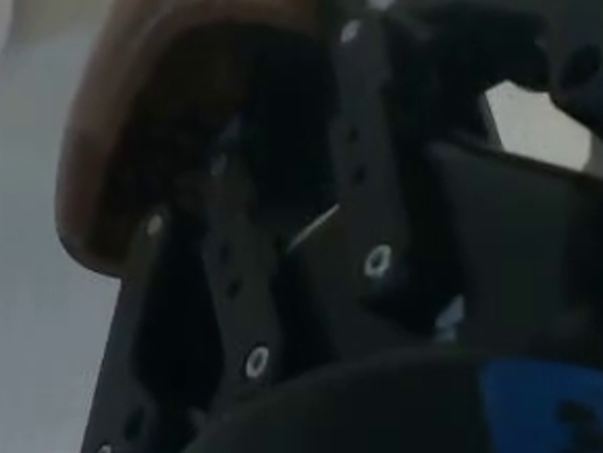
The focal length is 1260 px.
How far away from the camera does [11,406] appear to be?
554 mm

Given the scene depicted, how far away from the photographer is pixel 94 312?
20.56 inches

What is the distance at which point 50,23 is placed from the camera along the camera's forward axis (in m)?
0.427

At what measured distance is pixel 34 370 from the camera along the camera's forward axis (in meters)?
0.541

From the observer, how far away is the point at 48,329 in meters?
0.525

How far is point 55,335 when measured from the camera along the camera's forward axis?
52.8cm
